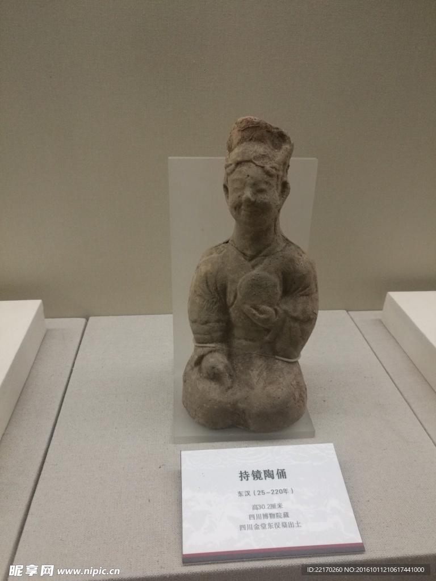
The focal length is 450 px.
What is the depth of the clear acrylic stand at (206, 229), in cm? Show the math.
Opposite edges: (220, 157), (220, 441)
Physical size ≈ 29.2 cm
Apparent size = 441 - 157 = 284 px
Distance = focal length * physical size / apparent size = 450 * 29.2 / 284 = 46.3 cm
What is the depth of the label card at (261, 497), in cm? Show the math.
Opposite edges: (181, 509), (349, 499)
Physical size ≈ 15.1 cm
Apparent size = sqrt((349 - 181)^2 + (509 - 499)^2) = 168 px
Distance = focal length * physical size / apparent size = 450 * 15.1 / 168 = 40.4 cm
